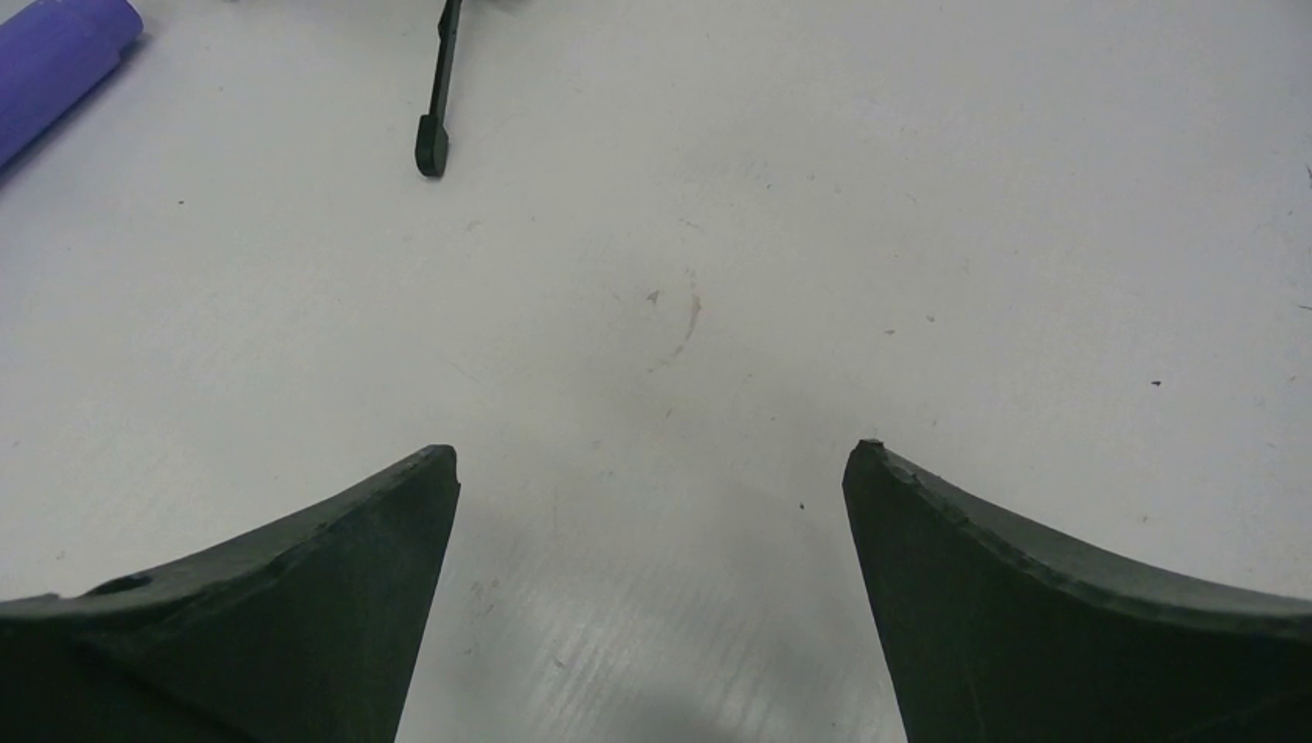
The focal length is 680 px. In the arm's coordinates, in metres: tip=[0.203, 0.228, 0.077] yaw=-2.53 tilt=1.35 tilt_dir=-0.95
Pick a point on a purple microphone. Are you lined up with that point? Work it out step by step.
Purple microphone: pixel (65, 37)
Where the gripper would land if it went straight down: (655, 527)
Offset right in the image ~ -0.240 m
Offset up in the image ~ 0.194 m
Image right, in the arm's axes = (cos(yaw), sin(yaw)) = (cos(-2.53), sin(-2.53)) = (-0.819, -0.574)
Image up, in the arm's axes = (-sin(yaw), cos(yaw)) = (0.574, -0.819)
Move = offset right * image right + offset up * image up = -0.240 * (-0.819, -0.574) + 0.194 * (0.574, -0.819) = (0.308, -0.021) m
New position = tip + move = (0.203, 0.228) + (0.308, -0.021) = (0.511, 0.207) m
Distance to move = sqrt(0.308**2 + (-0.021)**2) = 0.309 m
Lined up (within 0.02 m)? 0.309 >= 0.02, so no
